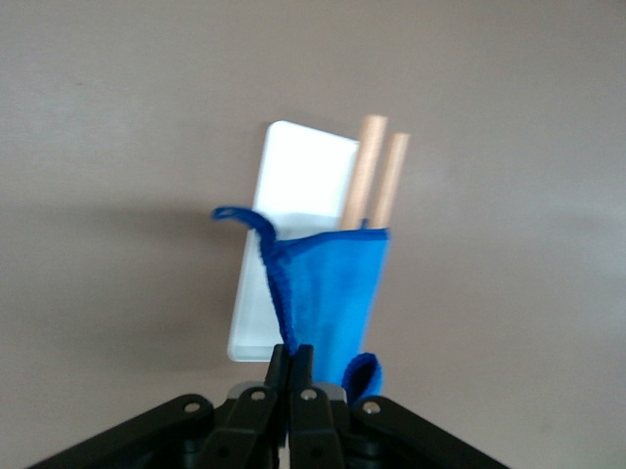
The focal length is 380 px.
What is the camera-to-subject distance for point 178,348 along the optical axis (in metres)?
0.367

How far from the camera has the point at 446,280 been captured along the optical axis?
19.22 inches

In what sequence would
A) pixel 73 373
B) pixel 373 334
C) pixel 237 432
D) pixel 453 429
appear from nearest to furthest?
pixel 237 432 < pixel 73 373 < pixel 373 334 < pixel 453 429

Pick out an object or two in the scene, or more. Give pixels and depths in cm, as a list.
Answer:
- towel (333, 294): 26.1 cm
- rods (391, 180): 30.6 cm

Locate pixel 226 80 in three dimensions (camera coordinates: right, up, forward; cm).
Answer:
(-8.2, 14.4, 34.4)

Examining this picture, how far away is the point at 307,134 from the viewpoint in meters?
0.377

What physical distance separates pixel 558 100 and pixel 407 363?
0.414 metres

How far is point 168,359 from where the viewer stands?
0.365 metres

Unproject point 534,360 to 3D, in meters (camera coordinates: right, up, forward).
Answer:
(0.341, -0.190, 0.587)

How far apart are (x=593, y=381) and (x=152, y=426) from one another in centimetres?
79.7

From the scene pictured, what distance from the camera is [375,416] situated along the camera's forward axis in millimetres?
106

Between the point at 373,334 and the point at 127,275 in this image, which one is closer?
the point at 127,275

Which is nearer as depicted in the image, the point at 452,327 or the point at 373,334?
the point at 373,334

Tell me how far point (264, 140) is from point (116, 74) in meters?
0.134

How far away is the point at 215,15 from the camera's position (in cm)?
33.2

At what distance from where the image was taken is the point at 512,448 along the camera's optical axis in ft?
1.976

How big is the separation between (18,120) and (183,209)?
0.454 ft

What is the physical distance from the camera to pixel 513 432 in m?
0.596
